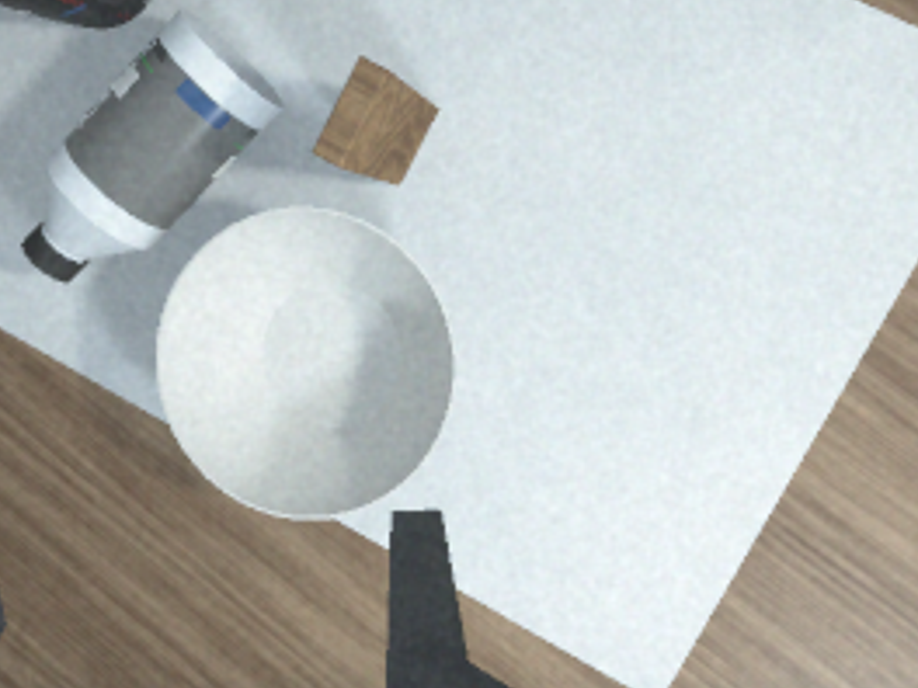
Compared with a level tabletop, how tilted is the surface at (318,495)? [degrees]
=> 58 degrees.
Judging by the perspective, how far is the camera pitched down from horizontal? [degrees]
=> 79 degrees.
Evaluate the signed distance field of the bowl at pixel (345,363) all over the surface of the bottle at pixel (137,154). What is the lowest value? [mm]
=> 28 mm.
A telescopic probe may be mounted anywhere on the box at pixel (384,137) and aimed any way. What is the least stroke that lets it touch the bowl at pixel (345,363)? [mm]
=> 19 mm.
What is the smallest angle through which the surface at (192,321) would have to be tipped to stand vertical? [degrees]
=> 34 degrees.
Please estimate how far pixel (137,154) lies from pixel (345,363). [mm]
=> 142 mm.
